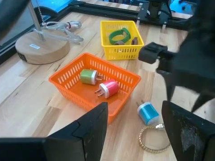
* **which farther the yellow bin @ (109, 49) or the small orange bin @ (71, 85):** The yellow bin.
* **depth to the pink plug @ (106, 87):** 308 millimetres.
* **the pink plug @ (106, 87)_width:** 33 millimetres.
